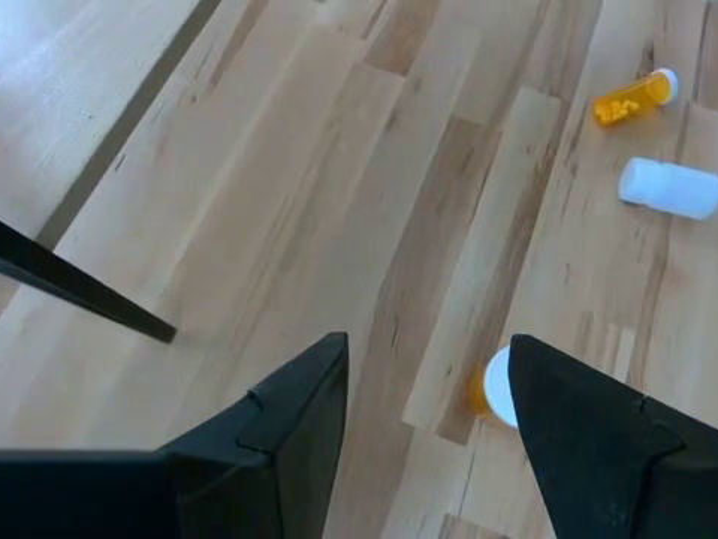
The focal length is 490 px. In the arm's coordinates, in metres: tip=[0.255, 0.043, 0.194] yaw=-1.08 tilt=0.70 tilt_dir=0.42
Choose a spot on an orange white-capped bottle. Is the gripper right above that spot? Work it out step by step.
Orange white-capped bottle: pixel (651, 92)
Spot straight below the gripper: (393, 416)
Gap right in the image: about 0.204 m
Gap up in the image: about 0.245 m
Image right, in the arm's axes = (cos(yaw), sin(yaw)) = (cos(-1.08), sin(-1.08)) = (0.471, -0.882)
Image up, in the arm's axes = (-sin(yaw), cos(yaw)) = (0.882, 0.471)
Move = gap right * image right + gap up * image up = 0.204 * (0.471, -0.882) + 0.245 * (0.882, 0.471) = (0.312, -0.065) m
New position = tip + move = (0.255, 0.043) + (0.312, -0.065) = (0.567, -0.022) m
Length of the move = sqrt(0.312^2 + (-0.065)^2) = 0.319 m
Lined up (within 0.02 m)? 0.319 >= 0.02, so no
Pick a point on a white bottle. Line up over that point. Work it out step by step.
White bottle: pixel (678, 189)
Spot straight below the gripper: (393, 416)
Gap right in the image: about 0.201 m
Gap up in the image: about 0.152 m
Image right, in the arm's axes = (cos(yaw), sin(yaw)) = (cos(-1.08), sin(-1.08)) = (0.471, -0.882)
Image up, in the arm's axes = (-sin(yaw), cos(yaw)) = (0.882, 0.471)
Move = gap right * image right + gap up * image up = 0.201 * (0.471, -0.882) + 0.152 * (0.882, 0.471) = (0.229, -0.106) m
New position = tip + move = (0.255, 0.043) + (0.229, -0.106) = (0.484, -0.063) m
Length of the move = sqrt(0.229^2 + (-0.106)^2) = 0.252 m
Lined up before the move (within 0.02 m)? 0.252 >= 0.02, so no
